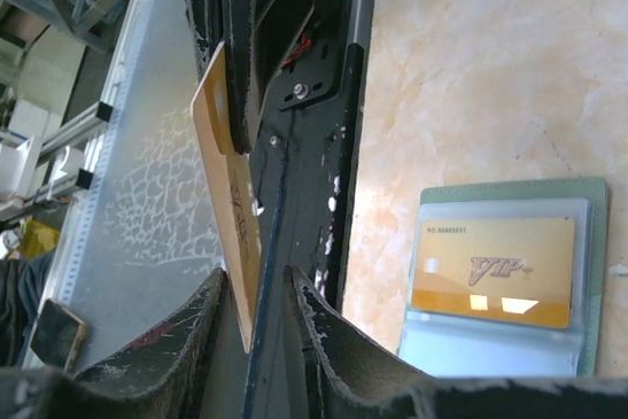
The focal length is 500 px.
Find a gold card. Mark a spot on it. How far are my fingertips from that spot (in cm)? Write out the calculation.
Where the fingertips would meet: at (256, 277), depth ≈ 14.9 cm
Gold card: at (494, 263), depth ≈ 26.3 cm
Forward = object depth - fingertip depth = 26.3 - 14.9 = 11.4 cm
Right of the fingertips ≈ 12.3 cm
Down from the fingertips ≈ 0.9 cm
Straight-line distance = √(forward² + right² + down²) = √(11.4² + 12.3² + 0.9²) = 16.8 cm
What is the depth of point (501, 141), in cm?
29.6
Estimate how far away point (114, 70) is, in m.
0.871
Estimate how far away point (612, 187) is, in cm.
24.3
